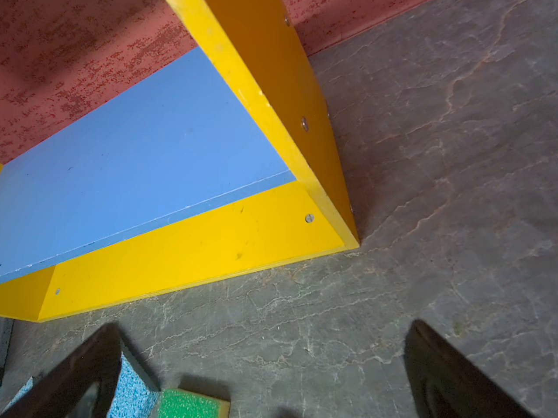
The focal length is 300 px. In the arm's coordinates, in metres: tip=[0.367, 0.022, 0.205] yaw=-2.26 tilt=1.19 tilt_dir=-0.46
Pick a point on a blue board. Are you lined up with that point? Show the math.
Blue board: at (171, 152)
Where the gripper would land if lowered vertically: (377, 384)
Gap right in the picture ≈ -0.106 m
Gap up in the picture ≈ 0.154 m
Picture right, in the arm's axes = (cos(yaw), sin(yaw)) = (cos(-2.26), sin(-2.26)) = (-0.636, -0.772)
Picture up, in the arm's axes = (-sin(yaw), cos(yaw)) = (0.772, -0.636)
Move = gap right * picture right + gap up * picture up = -0.106 * (-0.636, -0.772) + 0.154 * (0.772, -0.636) = (0.186, -0.016) m
New position = tip + move = (0.367, 0.022) + (0.186, -0.016) = (0.553, 0.006) m
Distance to move = sqrt(0.186^2 + (-0.016)^2) = 0.187 m
Lined up (within 0.02 m)? 0.187 >= 0.02, so no
